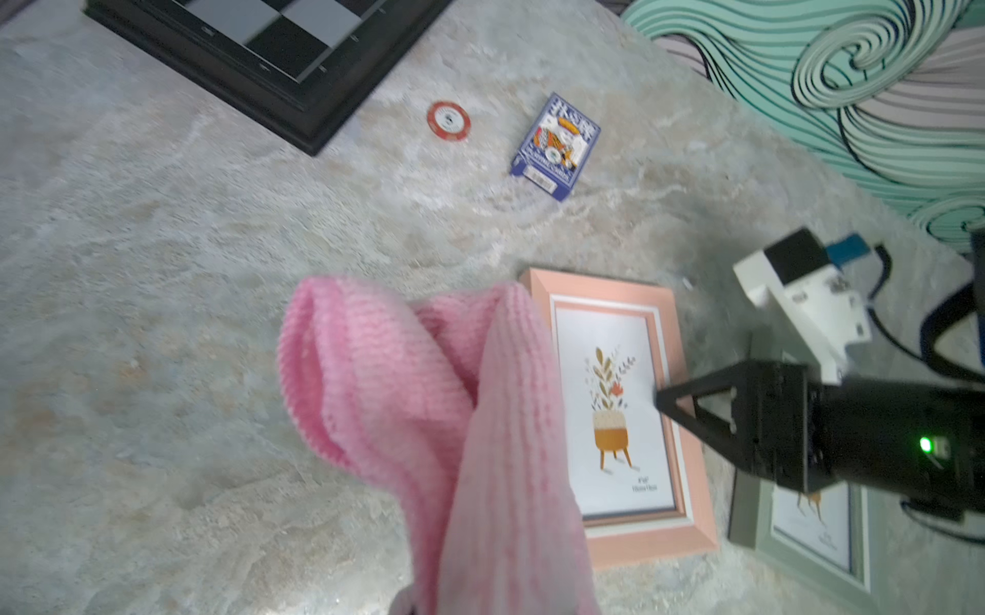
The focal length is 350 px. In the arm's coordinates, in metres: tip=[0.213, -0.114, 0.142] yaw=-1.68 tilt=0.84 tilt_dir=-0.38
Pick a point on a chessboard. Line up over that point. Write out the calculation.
Chessboard: pixel (292, 60)
Going straight down, the gripper lands at: (423, 467)
Gap right in the image ≈ -0.110 m
Gap up in the image ≈ 0.252 m
Image right, in the arm's axes = (cos(yaw), sin(yaw)) = (cos(-1.68), sin(-1.68)) = (-0.109, -0.994)
Image up, in the arm's axes = (-sin(yaw), cos(yaw)) = (0.994, -0.109)
Move = gap right * image right + gap up * image up = -0.110 * (-0.109, -0.994) + 0.252 * (0.994, -0.109) = (0.262, 0.082) m
New position = tip + move = (0.213, -0.114) + (0.262, 0.082) = (0.475, -0.032) m
Distance to move = sqrt(0.262^2 + 0.082^2) = 0.275 m
Lined up already (within 0.02 m)? 0.275 >= 0.02, so no
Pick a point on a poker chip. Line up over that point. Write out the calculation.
Poker chip: pixel (449, 122)
Going straight down, the gripper lands at: (423, 467)
Gap right in the image ≈ 0.007 m
Gap up in the image ≈ 0.267 m
Image right, in the arm's axes = (cos(yaw), sin(yaw)) = (cos(-1.68), sin(-1.68)) = (-0.109, -0.994)
Image up, in the arm's axes = (-sin(yaw), cos(yaw)) = (0.994, -0.109)
Move = gap right * image right + gap up * image up = 0.007 * (-0.109, -0.994) + 0.267 * (0.994, -0.109) = (0.265, -0.036) m
New position = tip + move = (0.213, -0.114) + (0.265, -0.036) = (0.478, -0.150) m
Distance to move = sqrt(0.265^2 + (-0.036)^2) = 0.267 m
Lined up already (within 0.02 m)? 0.267 >= 0.02, so no
